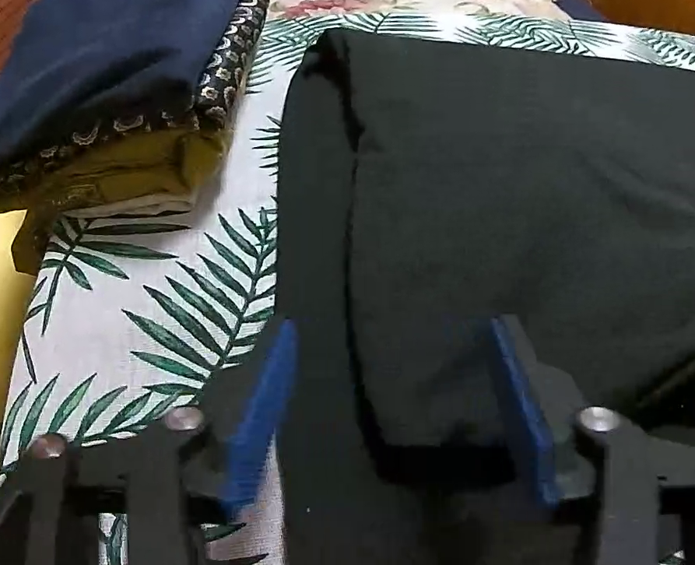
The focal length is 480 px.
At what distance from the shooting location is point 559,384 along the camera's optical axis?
0.287 ft

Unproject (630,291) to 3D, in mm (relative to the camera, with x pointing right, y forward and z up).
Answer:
(105, 158, -6)

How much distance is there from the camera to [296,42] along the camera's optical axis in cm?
33.1

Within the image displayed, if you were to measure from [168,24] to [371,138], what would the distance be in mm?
110

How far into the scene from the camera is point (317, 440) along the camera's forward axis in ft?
0.472

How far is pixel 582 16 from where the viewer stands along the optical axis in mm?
1099

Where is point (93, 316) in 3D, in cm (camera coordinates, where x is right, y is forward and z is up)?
(-10.3, 17.6, -1.7)

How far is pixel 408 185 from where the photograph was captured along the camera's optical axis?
19.7 centimetres

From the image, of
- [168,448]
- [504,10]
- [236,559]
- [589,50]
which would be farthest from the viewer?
[504,10]

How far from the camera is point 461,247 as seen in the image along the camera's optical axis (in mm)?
174

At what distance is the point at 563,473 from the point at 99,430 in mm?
146

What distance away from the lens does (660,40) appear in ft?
1.241

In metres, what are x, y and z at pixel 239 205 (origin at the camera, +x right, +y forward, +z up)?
(-0.050, 0.217, 0.034)

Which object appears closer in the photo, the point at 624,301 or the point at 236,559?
the point at 236,559

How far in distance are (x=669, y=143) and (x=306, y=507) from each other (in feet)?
0.866

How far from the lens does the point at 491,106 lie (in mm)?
235

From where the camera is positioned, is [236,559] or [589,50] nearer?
[236,559]

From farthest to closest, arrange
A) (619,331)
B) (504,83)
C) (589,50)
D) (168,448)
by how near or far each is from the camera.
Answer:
(589,50) → (504,83) → (619,331) → (168,448)

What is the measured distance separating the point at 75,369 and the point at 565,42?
16.80 inches

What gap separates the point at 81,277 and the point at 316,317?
0.353 ft

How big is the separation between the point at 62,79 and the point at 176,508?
18.8 cm

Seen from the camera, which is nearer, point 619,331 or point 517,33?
point 619,331

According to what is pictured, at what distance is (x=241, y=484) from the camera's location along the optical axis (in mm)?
75
